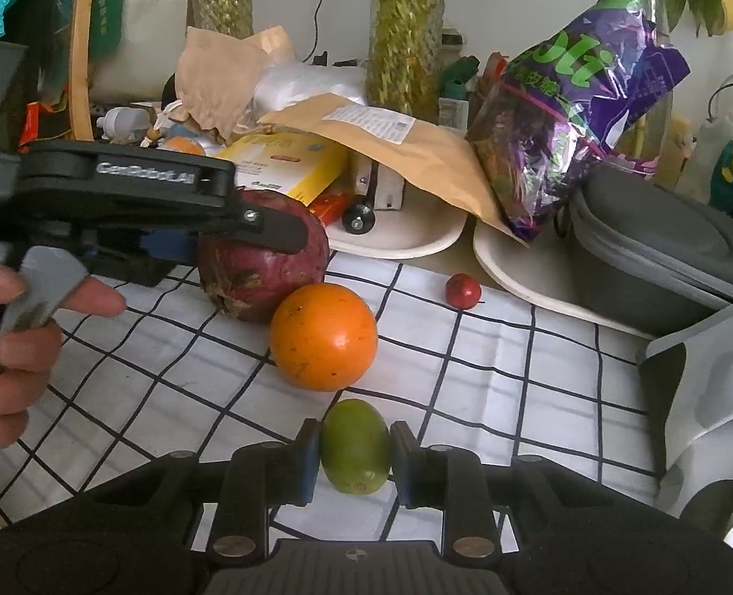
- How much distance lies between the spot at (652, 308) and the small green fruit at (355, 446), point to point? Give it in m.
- Around 0.188 meters, point to point.
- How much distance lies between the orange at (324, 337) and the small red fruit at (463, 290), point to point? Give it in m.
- Around 0.104 meters, point to point.
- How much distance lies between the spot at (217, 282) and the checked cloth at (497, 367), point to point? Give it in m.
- Around 0.158 meters, point to point.
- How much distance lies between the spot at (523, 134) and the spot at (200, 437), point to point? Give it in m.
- Around 0.283 meters, point to point.
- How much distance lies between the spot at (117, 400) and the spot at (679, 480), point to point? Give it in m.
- Around 0.292 meters, point to point.
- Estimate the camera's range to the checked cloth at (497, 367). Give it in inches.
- About 8.5 inches from the camera.
